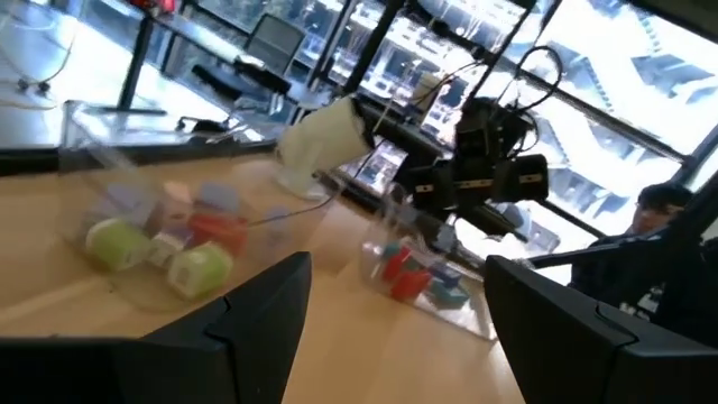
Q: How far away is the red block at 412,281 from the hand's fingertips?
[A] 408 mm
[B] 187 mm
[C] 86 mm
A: A
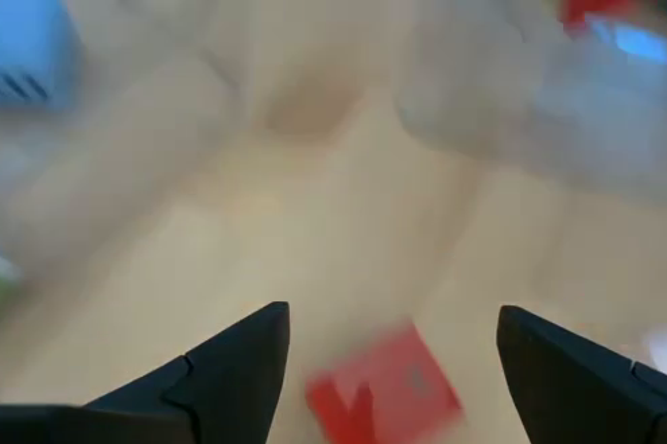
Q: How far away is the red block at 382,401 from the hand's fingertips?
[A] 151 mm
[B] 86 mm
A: B
